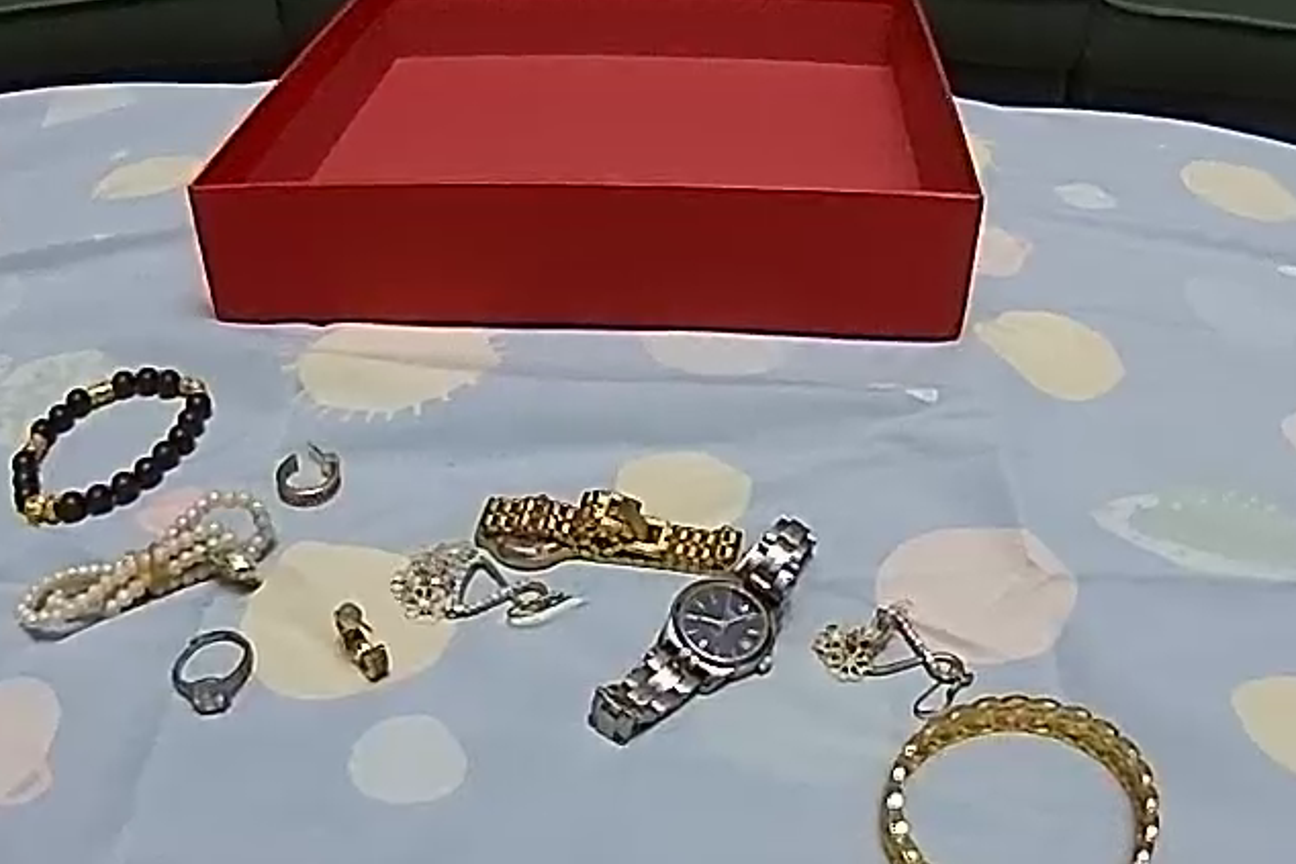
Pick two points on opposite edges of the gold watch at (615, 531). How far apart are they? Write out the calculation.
Real span ≈ 6.6 cm
Edge pixels: (475, 528), (745, 535)
Span in pixels = √((745 - 475)² + (535 - 528)²) = 270 px
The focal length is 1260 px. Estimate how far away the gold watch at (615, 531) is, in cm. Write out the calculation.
Depth = focal length × real span / span in pixels = 1260 × 6.6 / 270 = 30.8 cm
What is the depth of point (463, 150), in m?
0.475
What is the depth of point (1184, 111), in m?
1.016
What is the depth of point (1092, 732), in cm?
26.3
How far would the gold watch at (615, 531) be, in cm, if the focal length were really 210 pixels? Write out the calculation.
Depth = focal length × real span / span in pixels = 210 × 6.6 / 270 = 5.1 cm
